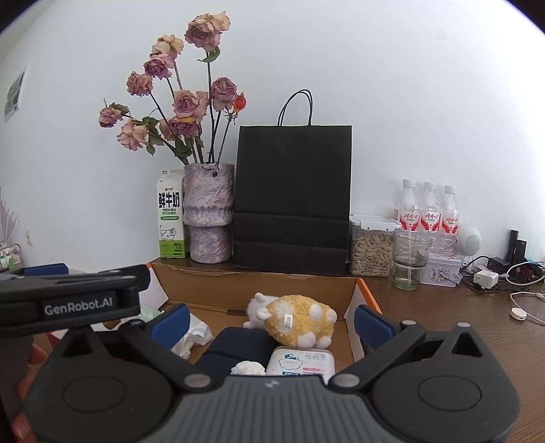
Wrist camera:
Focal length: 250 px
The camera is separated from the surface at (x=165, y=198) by 60.4 cm.
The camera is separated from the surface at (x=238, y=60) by 56.5 cm.
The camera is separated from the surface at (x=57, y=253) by 90.5 cm.
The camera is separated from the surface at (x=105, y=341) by 7.3 cm.
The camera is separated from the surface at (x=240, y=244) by 57.3 cm.
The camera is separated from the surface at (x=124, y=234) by 77.9 cm.
